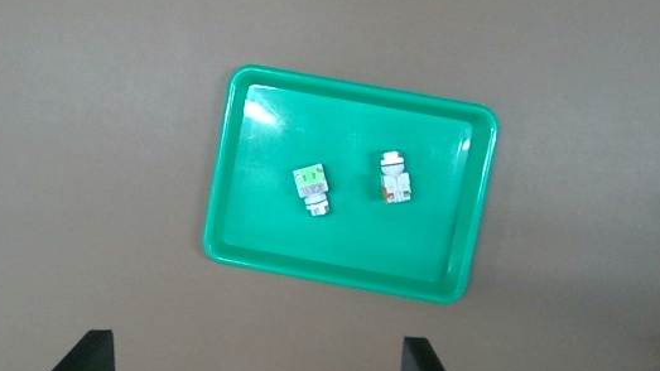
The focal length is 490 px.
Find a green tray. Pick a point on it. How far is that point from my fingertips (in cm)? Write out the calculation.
Where the fingertips would meet: pixel (258, 364), depth ≈ 16.4 cm
Green tray: pixel (289, 120), depth ≈ 63.1 cm
Forward = object depth − fingertip depth = 63.1 − 16.4 = 46.7 cm
Right of the fingertips ≈ 1.1 cm
Down from the fingertips ≈ -13.8 cm
Distance = √(forward² + right² + down²) = √(46.7² + 1.1² + (-13.8)²) = 48.7 cm
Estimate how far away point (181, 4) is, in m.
0.625
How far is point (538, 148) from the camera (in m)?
0.625
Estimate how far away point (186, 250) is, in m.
0.647
